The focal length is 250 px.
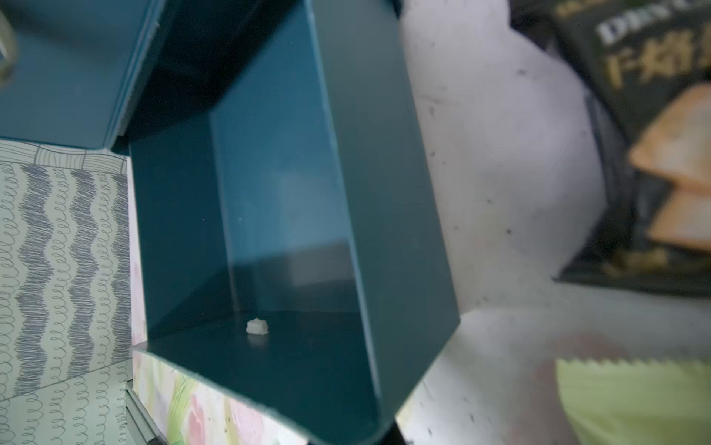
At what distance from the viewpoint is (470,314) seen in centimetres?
9.5

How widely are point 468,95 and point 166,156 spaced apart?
199mm

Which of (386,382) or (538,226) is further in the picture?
(538,226)

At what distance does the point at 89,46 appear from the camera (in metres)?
0.091

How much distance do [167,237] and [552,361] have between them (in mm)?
220

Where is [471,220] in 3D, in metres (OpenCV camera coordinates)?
(0.045, 0.001, 0.095)

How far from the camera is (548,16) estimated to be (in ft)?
0.199

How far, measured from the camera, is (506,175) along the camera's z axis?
8.7 cm

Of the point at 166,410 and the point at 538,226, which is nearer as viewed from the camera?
the point at 538,226

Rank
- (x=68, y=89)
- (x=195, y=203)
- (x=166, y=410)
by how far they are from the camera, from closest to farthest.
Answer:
(x=68, y=89) < (x=195, y=203) < (x=166, y=410)

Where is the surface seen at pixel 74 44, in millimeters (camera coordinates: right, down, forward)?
(-100, -58, 89)

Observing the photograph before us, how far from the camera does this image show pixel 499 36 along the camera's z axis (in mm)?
88

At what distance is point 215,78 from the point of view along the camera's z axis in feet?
0.647

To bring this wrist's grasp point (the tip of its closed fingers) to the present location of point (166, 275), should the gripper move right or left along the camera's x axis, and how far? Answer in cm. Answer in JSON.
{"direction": "left", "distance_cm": 12.9}

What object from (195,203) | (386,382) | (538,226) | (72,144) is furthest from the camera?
(195,203)

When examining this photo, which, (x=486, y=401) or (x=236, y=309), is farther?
(x=236, y=309)

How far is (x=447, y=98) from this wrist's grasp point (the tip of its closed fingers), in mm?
103

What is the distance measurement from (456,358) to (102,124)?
20.3cm

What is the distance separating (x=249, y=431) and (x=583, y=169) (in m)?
0.259

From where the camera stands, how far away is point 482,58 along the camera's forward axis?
0.092 meters

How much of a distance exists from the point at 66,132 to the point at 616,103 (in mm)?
219

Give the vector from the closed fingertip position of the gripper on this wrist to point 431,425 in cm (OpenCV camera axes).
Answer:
(3.3, 3.0, 0.9)

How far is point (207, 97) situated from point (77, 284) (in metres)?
0.509

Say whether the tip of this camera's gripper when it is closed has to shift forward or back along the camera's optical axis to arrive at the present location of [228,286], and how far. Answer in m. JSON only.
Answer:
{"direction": "forward", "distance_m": 0.106}

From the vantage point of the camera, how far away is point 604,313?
72 millimetres

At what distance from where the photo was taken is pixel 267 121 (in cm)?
15.8

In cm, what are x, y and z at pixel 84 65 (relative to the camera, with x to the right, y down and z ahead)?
(-10.5, -5.6, 9.8)
